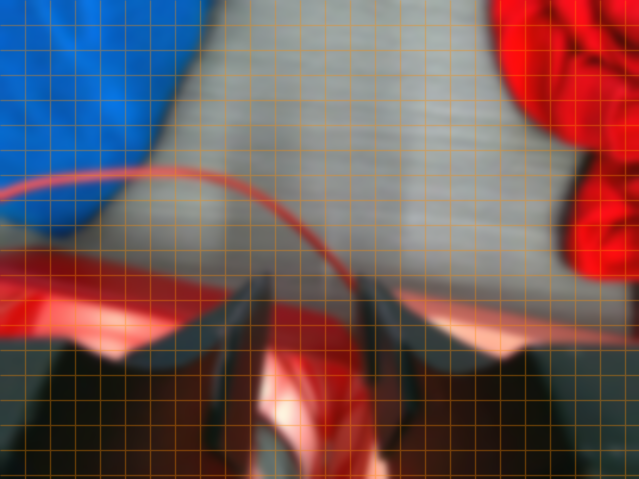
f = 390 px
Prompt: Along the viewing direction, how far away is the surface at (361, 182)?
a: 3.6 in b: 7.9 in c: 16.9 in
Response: b

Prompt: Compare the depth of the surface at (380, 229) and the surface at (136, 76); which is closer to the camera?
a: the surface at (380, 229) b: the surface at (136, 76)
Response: b

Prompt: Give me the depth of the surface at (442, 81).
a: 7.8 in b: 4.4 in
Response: a

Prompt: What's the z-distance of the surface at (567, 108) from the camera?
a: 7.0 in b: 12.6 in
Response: a

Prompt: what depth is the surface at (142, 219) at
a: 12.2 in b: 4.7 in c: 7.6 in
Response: c

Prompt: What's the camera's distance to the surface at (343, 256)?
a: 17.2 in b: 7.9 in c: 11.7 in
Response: b

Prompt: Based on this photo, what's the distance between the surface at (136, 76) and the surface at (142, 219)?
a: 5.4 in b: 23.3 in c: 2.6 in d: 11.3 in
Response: c

